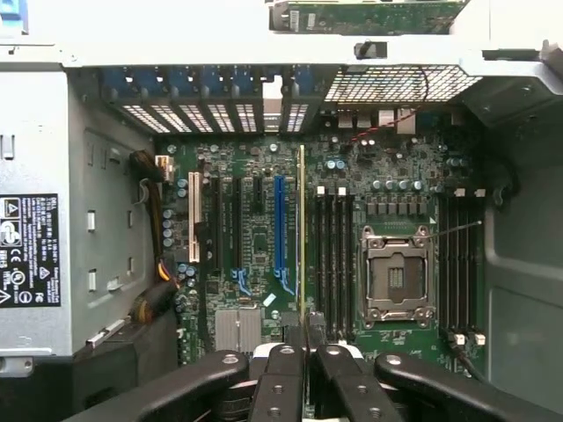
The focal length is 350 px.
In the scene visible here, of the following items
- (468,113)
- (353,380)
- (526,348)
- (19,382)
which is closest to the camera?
(353,380)

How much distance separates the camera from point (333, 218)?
0.344 metres

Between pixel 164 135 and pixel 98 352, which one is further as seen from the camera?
pixel 164 135

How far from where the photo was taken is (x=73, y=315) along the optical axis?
7.83 inches

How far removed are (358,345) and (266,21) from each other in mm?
325

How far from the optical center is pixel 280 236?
1.101 ft

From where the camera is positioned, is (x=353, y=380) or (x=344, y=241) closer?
(x=353, y=380)

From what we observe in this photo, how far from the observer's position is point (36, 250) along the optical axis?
0.639ft

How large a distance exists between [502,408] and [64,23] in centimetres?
46.1

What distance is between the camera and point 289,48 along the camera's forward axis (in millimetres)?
194

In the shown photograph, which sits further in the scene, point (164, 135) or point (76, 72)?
point (164, 135)

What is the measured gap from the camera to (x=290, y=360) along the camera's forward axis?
0.339ft

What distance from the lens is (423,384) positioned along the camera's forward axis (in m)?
0.091

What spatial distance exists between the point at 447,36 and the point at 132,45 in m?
0.178

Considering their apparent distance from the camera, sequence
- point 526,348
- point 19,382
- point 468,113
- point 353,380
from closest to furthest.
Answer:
1. point 353,380
2. point 19,382
3. point 526,348
4. point 468,113

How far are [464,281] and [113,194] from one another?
332 mm

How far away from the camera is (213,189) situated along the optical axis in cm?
33.4

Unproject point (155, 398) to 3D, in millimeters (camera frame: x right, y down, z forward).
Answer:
(-29, 43, 80)

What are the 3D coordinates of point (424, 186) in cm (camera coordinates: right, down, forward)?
(14.5, -2.9, 34.7)

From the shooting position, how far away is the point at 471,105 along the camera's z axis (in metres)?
0.292

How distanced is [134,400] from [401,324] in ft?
1.041

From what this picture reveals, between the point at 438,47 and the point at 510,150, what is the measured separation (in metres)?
0.170

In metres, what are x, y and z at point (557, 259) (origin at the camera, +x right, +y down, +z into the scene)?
(0.214, 0.034, 0.265)
